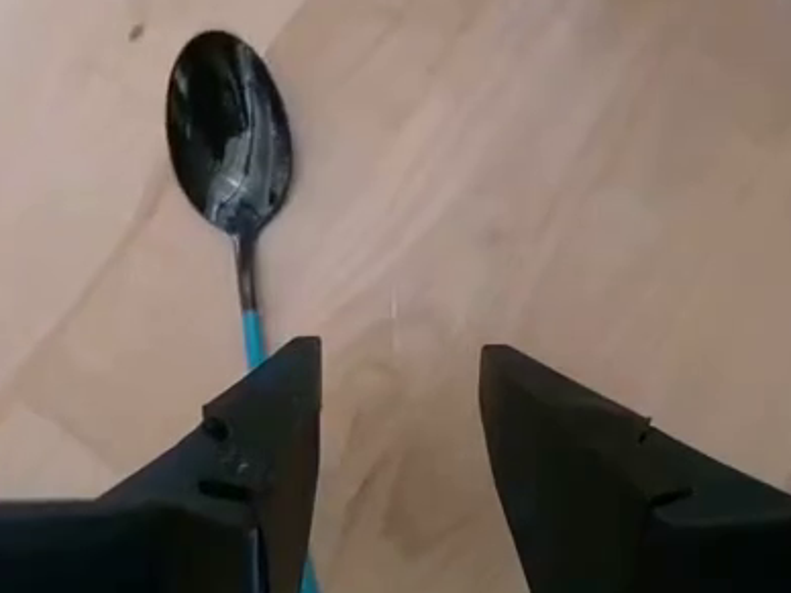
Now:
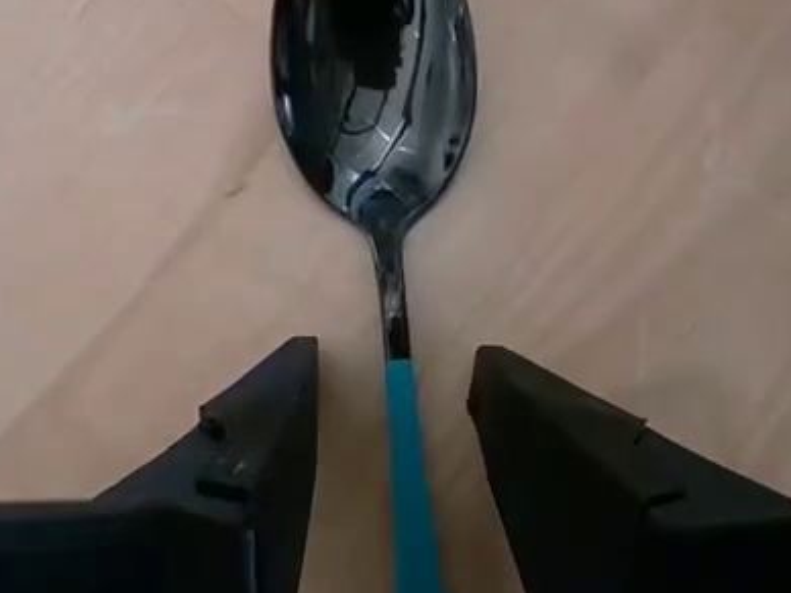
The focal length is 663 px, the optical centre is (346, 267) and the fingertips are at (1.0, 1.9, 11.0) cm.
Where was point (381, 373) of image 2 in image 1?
[241, 329]
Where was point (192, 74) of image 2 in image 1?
[120, 139]
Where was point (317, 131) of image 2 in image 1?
[195, 181]
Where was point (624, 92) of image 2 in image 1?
[391, 136]
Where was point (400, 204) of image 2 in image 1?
[250, 220]
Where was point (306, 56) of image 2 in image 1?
[185, 143]
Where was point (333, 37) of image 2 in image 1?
[200, 136]
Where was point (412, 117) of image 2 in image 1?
[249, 171]
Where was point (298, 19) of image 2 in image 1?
[179, 127]
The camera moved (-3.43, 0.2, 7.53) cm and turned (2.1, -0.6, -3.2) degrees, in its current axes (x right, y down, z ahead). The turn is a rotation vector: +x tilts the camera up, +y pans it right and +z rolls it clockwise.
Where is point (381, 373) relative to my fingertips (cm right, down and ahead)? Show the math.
Match in image 1: (241, 329)
Lens distortion: small
With the camera's turn undone = (241, 329) rotated by (-2.1, 0.6, 3.2) degrees = (244, 348)
Parallax in x = 244 − 381 = -137 px
Pixels from centre = 244 − 346 = -102 px
Depth = (focal length × move right − pixels from centre × move ahead) ÷ parallax = (663 × (-3.43) − (-102) × 7.53) ÷ (-137) = (-2274.09 − (-768.06)) ÷ (-137) = -1506.03 ÷ (-137) = 11.0 cm
Right of the camera = (x − centre x) × depth ÷ focal length = (381 − 346) × 11.0 ÷ 663 = 0.6 cm
Down from the camera = (y − centre y) × depth ÷ focal length = (373 − 267) × 11.0 ÷ 663 = 1.8 cm
Offset = (right, down, depth) − fingertips = (0.6, 1.8, 11.0) − (1.0, 1.9, 11.0) = (-0.4, -0.1, 0.0) cm
Between the fingers? yes
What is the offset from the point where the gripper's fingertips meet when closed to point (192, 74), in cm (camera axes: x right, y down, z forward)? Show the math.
Match in image 1: (120, 139)
Lens distortion: small
With the camera's turn undone = (120, 139) rotated by (-2.1, 0.6, 3.2) degrees = (136, 152)
Parallax in y = 152 − 74 = 78 px
Pixels from centre = 152 − 267 = -115 px
Depth = (focal length × move down − pixels from centre × move ahead) ÷ parallax = (663 × 0.2 − (-115) × 7.53) ÷ 78 = (132.6 − (-865.95)) ÷ 78 = 998.55 ÷ 78 = 12.8 cm
Right of the camera = (x − centre x) × depth ÷ focal length = (192 − 346) × 12.8 ÷ 663 = -3.0 cm
Down from the camera = (y − centre y) × depth ÷ focal length = (74 − 267) × 12.8 ÷ 663 = -3.7 cm
Offset = (right, down, depth) − fingertips = (-3.0, -3.7, 12.8) − (1.0, 1.9, 11.0) = (-4.0, -5.6, 1.8) cm
Between the fingers? no
